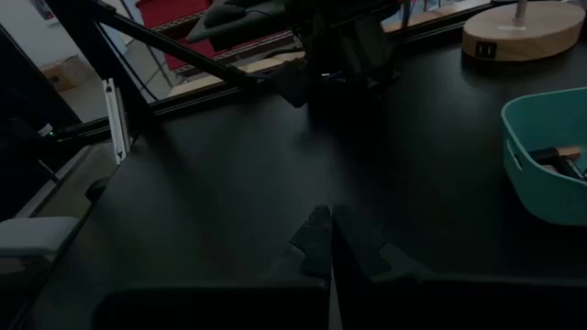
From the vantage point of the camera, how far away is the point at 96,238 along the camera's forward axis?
1.152 ft

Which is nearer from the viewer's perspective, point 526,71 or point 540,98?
point 540,98

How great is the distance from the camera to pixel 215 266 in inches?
10.90

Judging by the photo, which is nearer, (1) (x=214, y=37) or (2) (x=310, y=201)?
(2) (x=310, y=201)

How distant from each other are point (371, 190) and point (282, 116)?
208mm

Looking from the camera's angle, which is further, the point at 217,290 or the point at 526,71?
the point at 526,71

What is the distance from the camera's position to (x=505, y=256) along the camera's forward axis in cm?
21.6

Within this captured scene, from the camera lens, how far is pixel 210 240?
30.3cm

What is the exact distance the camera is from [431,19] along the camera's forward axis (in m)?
0.532

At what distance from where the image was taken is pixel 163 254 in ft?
1.001

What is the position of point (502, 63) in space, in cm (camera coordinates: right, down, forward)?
(28.4, -14.1, 40.7)

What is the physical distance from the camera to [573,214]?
0.206 metres

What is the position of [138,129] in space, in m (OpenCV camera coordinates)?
(-0.292, -0.067, 0.553)

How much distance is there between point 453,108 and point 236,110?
1.095 feet

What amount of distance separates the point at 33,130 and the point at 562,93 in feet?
2.611

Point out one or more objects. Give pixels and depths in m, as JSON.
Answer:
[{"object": "teal bin", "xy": [548, 156], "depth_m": 0.253}]

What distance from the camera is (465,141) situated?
1.031ft

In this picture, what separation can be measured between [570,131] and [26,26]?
446.1 cm
